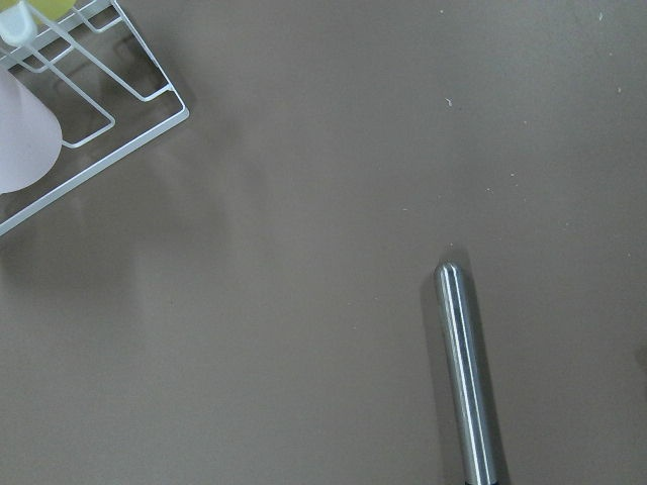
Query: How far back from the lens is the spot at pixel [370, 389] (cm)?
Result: 38.8 centimetres.
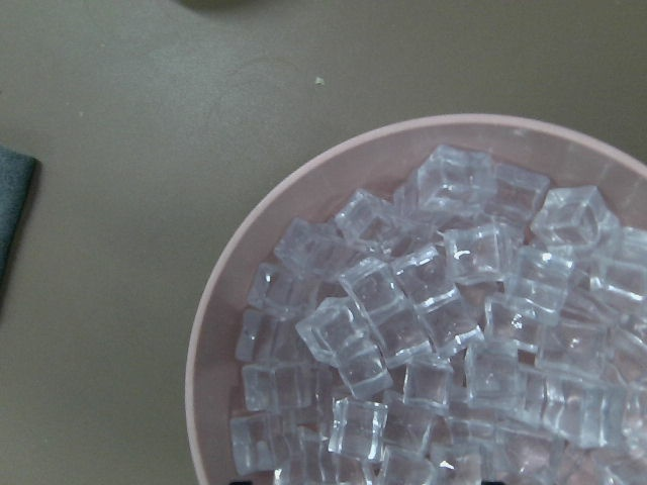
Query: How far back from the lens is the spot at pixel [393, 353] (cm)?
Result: 21.1 centimetres.
